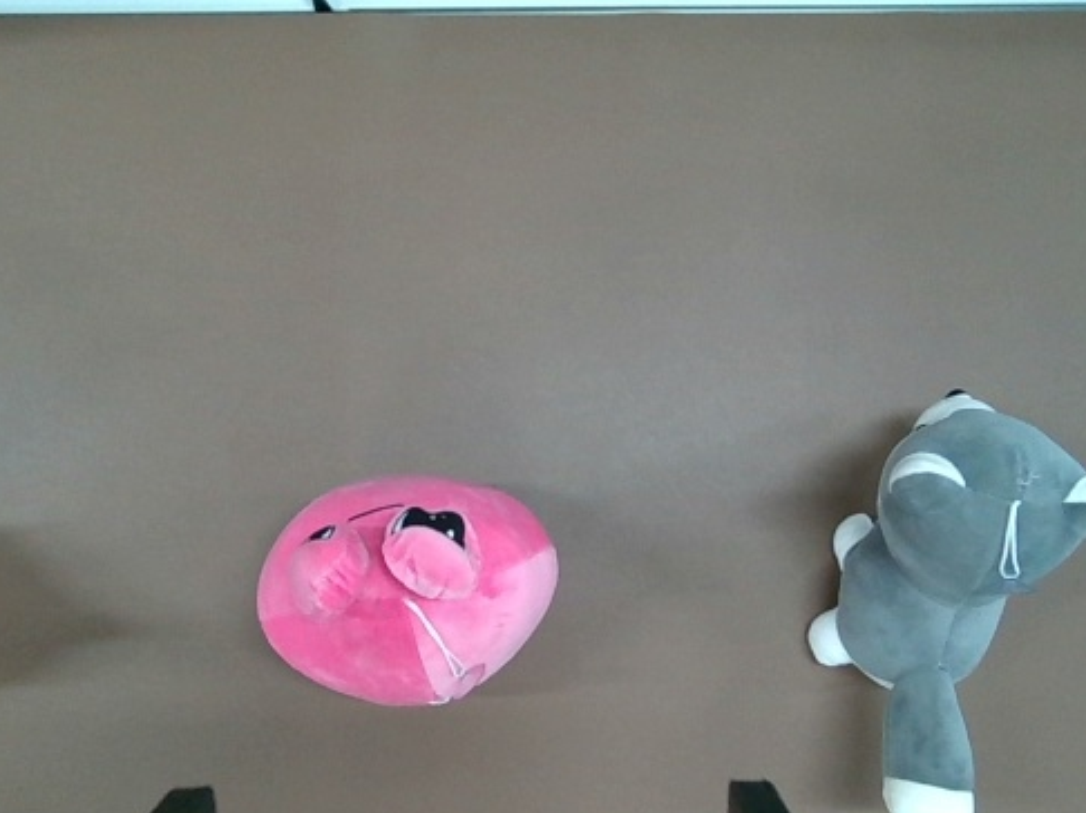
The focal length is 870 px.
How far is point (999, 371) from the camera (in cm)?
63.4
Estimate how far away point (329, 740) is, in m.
0.632
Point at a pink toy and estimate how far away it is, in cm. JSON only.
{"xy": [403, 586], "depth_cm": 47.6}
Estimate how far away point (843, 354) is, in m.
0.635
